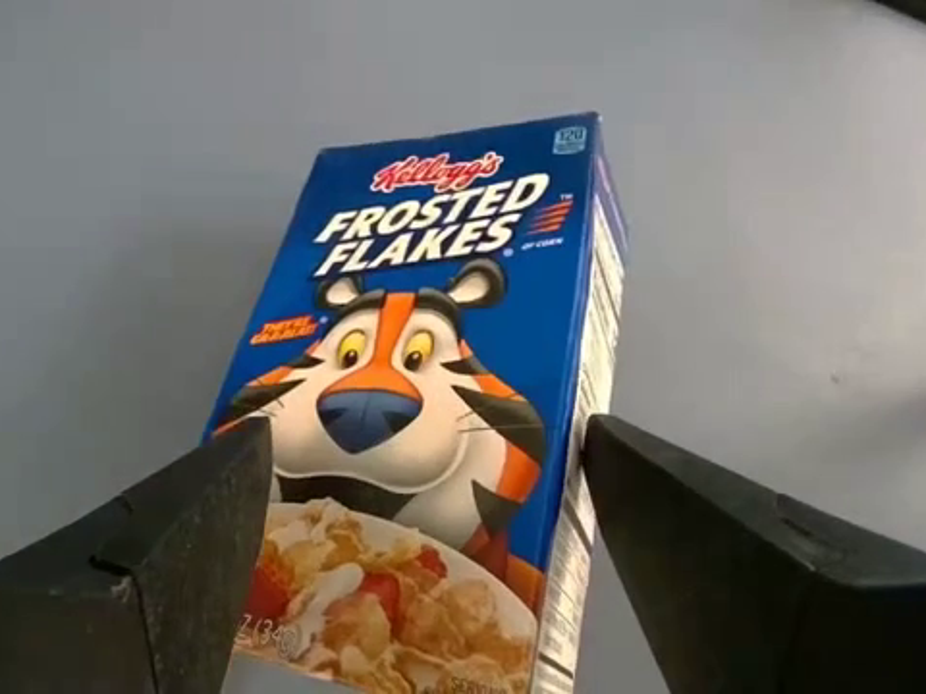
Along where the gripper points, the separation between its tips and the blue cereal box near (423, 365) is 1 centimeter.
